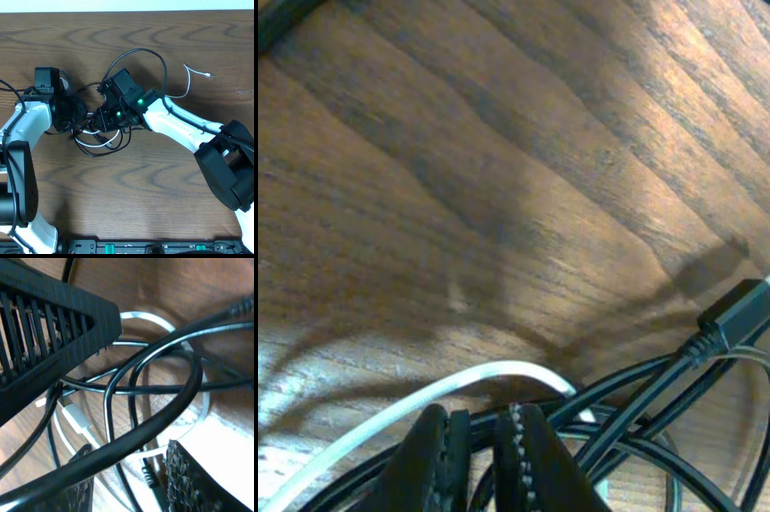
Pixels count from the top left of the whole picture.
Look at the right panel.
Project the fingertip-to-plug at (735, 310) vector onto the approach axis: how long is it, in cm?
3.9 centimeters
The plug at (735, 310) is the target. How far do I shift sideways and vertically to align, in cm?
right by 6.5 centimeters, up by 0.3 centimeters
